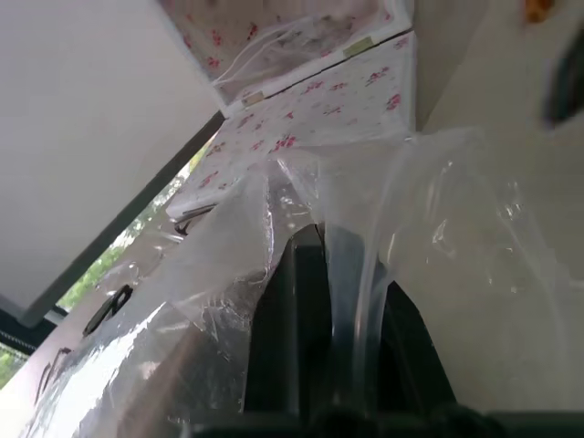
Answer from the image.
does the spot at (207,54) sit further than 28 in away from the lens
No.
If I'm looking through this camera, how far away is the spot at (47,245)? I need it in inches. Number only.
20.6
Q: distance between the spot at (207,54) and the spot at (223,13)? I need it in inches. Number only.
3.3
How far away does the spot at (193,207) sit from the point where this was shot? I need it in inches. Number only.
15.6
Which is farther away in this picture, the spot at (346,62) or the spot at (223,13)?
spot at (223,13)
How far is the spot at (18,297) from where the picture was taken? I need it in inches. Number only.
20.0
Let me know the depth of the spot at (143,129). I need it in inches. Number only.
22.9
